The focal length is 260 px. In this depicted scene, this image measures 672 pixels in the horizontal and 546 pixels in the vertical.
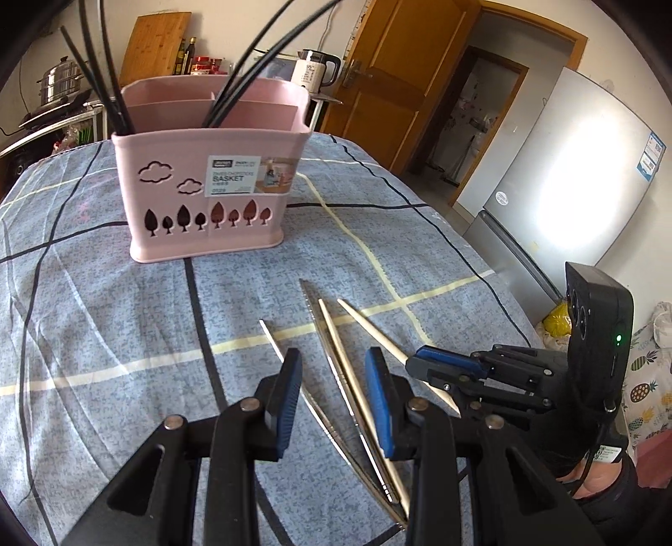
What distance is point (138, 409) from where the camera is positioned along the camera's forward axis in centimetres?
10.6

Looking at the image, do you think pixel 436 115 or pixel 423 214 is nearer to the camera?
pixel 423 214

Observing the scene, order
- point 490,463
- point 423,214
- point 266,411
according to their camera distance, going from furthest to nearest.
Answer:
1. point 423,214
2. point 266,411
3. point 490,463

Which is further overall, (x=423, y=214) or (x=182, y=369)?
(x=423, y=214)

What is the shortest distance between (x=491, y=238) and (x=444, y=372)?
916mm

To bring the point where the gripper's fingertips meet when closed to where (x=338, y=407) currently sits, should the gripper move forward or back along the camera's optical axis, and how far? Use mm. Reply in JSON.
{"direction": "forward", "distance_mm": 23}

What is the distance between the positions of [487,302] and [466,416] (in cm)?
21.0

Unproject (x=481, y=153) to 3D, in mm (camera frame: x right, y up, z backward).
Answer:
(1600, 1440, -2143)

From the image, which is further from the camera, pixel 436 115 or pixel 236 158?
pixel 436 115

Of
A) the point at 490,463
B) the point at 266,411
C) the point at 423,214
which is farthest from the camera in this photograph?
the point at 423,214

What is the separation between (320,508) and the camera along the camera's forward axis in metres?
0.11

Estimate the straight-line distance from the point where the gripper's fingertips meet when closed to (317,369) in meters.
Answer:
0.04

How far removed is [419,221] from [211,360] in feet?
1.09

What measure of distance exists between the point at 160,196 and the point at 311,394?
0.566 ft

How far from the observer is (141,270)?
16.7 cm

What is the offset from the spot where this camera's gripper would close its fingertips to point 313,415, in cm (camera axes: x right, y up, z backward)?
(-1.1, -4.3, -1.5)

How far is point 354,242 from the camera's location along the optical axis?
26.9 cm

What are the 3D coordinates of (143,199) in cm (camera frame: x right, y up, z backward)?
(-13.5, 6.4, -14.0)

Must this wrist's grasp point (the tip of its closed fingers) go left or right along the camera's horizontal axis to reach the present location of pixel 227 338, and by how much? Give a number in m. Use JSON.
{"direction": "left", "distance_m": 0.069}

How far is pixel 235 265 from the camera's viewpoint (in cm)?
20.3

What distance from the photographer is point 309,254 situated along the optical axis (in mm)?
239

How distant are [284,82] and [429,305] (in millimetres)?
264

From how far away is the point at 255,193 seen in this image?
0.611ft

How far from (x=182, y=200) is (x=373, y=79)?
4.841 ft

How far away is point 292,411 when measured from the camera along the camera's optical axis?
8.7cm

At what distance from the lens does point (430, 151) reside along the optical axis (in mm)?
2878

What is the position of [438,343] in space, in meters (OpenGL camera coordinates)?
(0.095, -0.049, -0.214)
